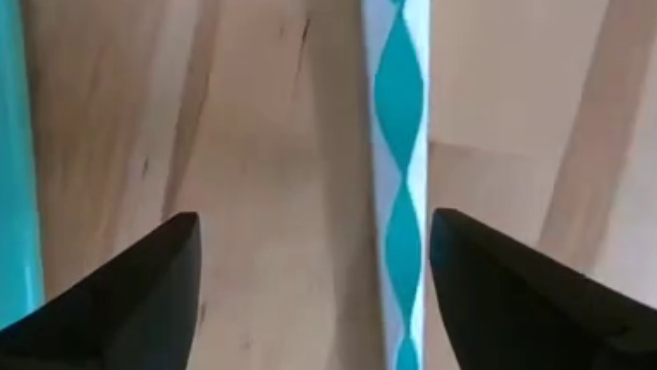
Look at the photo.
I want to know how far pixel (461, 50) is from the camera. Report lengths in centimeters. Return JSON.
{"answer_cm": 13.0}
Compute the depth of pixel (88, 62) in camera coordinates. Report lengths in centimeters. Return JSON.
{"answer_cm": 11.6}
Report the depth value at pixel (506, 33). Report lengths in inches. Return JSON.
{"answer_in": 5.2}
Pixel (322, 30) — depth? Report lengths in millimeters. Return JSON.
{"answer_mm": 123}
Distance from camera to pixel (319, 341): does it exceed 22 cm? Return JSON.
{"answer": false}
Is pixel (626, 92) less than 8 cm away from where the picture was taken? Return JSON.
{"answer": false}
